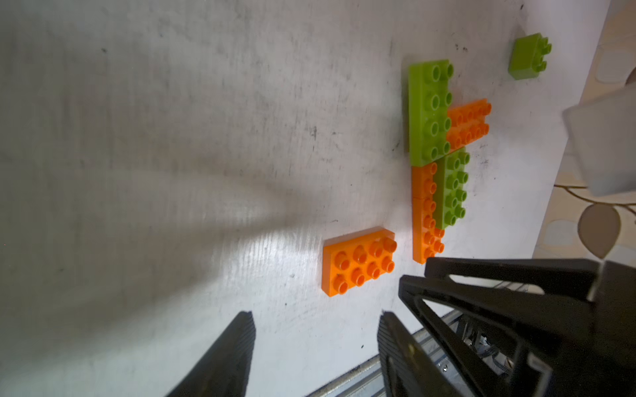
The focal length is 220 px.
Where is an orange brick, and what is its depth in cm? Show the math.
Position in the image: (358, 259)
Edges: (351, 239), (364, 282)
Span in pixels = √((364 − 351)² + (282 − 239)²) = 45 px
Real span ≈ 3.3 cm
Depth = focal length × real span / span in pixels = 220 × 3.3 / 45 = 16.1 cm
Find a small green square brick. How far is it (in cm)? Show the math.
Position in the image: (533, 46)
Edges: (512, 52), (545, 61)
Span in pixels = √((545 − 512)² + (61 − 52)²) = 34 px
Real span ≈ 3.5 cm
Depth = focal length × real span / span in pixels = 220 × 3.5 / 34 = 22.6 cm
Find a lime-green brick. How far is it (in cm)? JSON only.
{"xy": [451, 177], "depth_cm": 18.3}
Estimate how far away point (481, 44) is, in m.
0.202
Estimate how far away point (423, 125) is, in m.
0.151
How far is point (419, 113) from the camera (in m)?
0.148
